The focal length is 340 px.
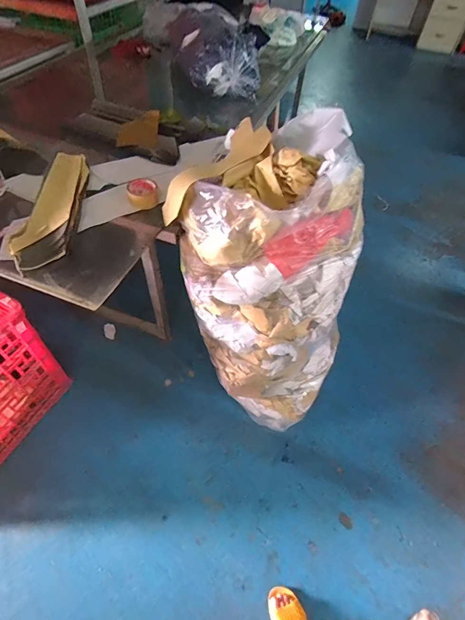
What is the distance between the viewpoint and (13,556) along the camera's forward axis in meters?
0.998

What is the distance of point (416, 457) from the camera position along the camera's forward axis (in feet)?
3.990

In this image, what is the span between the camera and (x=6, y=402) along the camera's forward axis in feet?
3.462

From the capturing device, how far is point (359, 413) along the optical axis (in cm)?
130.1

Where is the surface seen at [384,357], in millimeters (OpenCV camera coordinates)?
(640, 201, 1420)

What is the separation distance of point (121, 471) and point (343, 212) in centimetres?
108.8

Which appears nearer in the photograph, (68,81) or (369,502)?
(369,502)

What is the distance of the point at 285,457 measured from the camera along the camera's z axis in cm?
120.6

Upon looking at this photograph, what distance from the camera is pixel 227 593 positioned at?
3.253ft

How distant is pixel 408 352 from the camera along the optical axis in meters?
1.447

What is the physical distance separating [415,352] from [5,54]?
2612mm

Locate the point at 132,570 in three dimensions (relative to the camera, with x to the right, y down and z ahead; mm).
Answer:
(-296, 774, 1005)

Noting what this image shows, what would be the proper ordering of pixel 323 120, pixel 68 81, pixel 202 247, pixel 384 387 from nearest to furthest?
1. pixel 202 247
2. pixel 323 120
3. pixel 384 387
4. pixel 68 81

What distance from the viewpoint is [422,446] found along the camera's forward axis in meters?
1.234

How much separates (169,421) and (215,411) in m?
0.172

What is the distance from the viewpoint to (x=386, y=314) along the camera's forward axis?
1.509 meters

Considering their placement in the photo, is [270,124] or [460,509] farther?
[270,124]

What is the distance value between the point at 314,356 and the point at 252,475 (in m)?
0.470

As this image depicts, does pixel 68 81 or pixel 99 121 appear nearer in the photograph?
pixel 99 121

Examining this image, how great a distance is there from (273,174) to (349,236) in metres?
0.262

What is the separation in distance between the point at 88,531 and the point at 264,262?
3.212 ft

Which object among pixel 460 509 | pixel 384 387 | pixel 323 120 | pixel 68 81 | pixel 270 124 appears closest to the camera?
pixel 323 120

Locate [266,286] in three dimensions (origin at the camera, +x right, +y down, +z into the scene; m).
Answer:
(0.092, -0.062, 0.904)
